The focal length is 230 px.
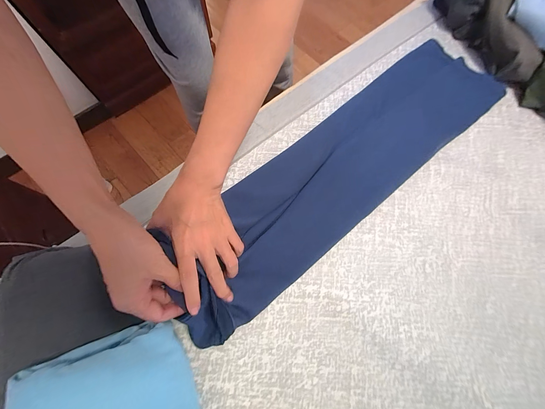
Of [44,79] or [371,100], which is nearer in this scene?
[44,79]

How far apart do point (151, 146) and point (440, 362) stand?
3.824 feet

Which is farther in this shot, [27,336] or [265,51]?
[27,336]

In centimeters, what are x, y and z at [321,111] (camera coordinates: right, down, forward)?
(9.9, -18.6, 46.4)

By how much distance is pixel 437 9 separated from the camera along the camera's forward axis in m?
0.56

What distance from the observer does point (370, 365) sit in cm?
31.5

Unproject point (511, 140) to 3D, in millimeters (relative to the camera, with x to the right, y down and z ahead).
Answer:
(463, -125, 448)

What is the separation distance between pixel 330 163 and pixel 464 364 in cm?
34.1

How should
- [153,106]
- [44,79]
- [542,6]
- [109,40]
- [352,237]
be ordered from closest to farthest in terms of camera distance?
[44,79] → [352,237] → [542,6] → [109,40] → [153,106]

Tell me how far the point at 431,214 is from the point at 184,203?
397 millimetres

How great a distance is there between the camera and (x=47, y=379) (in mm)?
200

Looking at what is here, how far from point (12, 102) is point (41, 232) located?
2.235 ft

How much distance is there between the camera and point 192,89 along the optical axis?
547 millimetres

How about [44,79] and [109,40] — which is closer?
[44,79]

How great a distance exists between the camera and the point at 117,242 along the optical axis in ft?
0.74

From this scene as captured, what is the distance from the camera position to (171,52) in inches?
18.02

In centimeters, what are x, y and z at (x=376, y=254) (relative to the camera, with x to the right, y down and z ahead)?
(16.7, 8.0, 36.9)

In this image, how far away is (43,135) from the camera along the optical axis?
213 mm

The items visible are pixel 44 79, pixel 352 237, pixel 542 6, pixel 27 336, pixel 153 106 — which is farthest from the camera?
pixel 153 106

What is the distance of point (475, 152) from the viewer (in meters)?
0.44

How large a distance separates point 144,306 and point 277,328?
0.18 m

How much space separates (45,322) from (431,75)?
769 millimetres

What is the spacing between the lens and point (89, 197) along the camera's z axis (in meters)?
0.22
